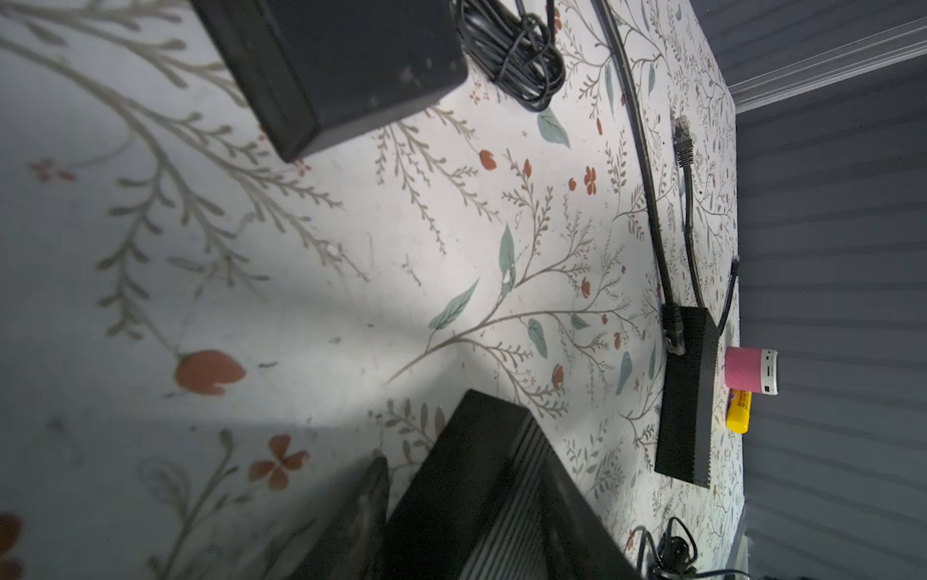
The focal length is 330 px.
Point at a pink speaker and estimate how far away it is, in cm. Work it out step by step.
Location: (751, 365)
Opposite edges: (750, 391), (753, 348)
Size in pixels = sqrt((753 - 750)**2 + (391 - 348)**2) = 43 px
Actual size ~ 6.0 cm
Depth = focal length * actual size / size in pixels = 330 * 6.0 / 43 = 46.0 cm
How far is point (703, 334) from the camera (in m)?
0.285
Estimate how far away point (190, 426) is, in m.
0.068
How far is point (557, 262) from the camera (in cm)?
16.8
